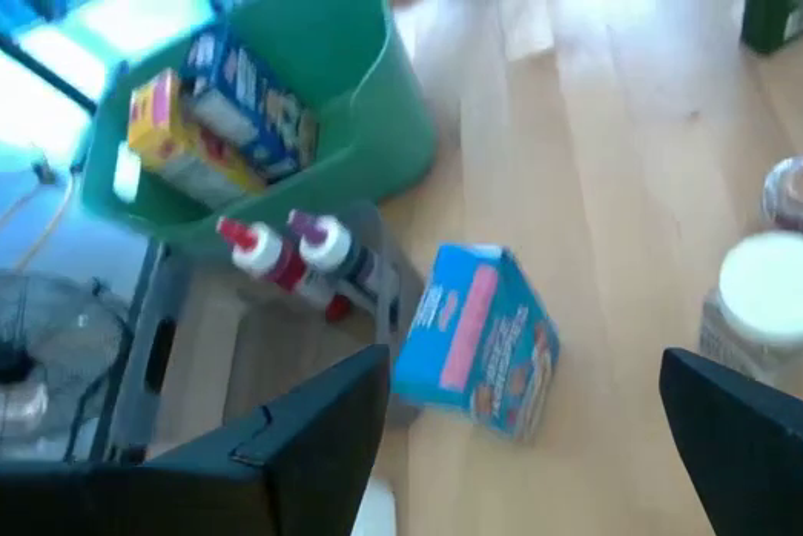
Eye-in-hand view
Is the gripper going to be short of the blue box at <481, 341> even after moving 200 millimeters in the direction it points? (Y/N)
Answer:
N
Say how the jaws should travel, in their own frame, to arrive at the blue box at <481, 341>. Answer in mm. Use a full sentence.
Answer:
Move the gripper 9 millimeters left, 42 millimeters down and 97 millimeters forward.
